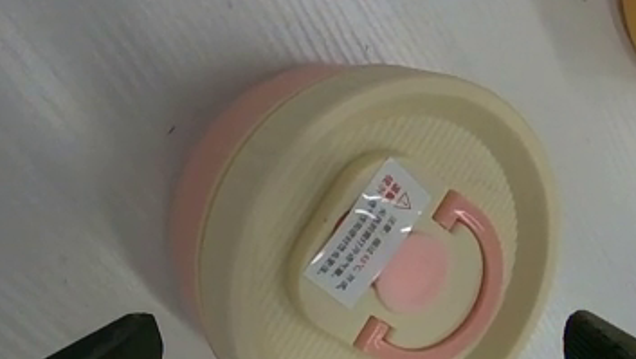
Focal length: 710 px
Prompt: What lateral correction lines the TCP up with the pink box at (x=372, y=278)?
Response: right 4 mm

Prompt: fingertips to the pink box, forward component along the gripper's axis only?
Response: approximately 39 mm

